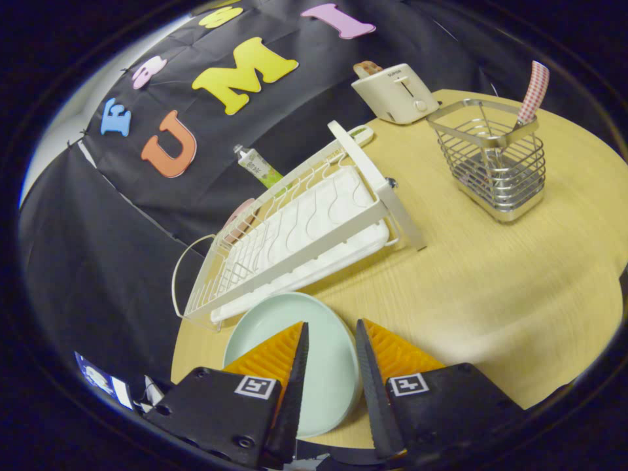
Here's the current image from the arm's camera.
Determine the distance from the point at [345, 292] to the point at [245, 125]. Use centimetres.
About 77.3 centimetres.
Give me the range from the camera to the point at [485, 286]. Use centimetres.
About 11.9 centimetres.
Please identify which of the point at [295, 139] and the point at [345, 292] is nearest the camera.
The point at [345, 292].
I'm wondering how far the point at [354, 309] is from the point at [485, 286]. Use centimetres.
About 12.2 centimetres.
